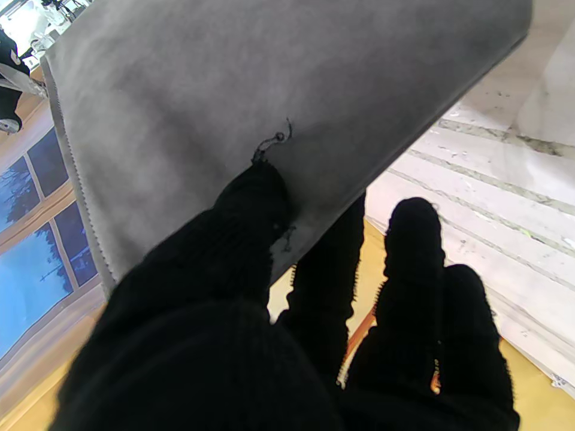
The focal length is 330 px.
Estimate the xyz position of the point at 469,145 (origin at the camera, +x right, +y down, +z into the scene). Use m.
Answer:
(0.116, -0.044, 0.211)

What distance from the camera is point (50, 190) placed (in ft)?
2.462

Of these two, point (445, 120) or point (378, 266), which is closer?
point (445, 120)

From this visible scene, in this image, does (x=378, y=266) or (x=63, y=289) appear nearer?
(x=378, y=266)

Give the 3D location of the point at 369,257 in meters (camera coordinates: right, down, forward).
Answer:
(0.135, 0.069, 0.541)

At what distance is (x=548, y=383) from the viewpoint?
426 millimetres

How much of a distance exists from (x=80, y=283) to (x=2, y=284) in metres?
0.208

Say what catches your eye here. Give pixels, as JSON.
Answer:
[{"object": "pouch", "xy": [233, 84]}]

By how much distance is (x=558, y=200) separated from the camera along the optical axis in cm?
18.5

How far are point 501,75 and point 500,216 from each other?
12.3cm

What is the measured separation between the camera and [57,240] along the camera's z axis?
0.676 meters

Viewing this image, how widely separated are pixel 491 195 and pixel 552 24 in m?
0.132

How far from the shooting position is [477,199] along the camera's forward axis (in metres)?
0.251

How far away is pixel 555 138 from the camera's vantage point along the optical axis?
157 mm

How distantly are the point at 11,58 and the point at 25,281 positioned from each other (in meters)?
0.519

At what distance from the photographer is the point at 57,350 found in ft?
1.837

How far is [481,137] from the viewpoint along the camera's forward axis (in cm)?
19.7

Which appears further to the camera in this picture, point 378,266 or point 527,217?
point 378,266
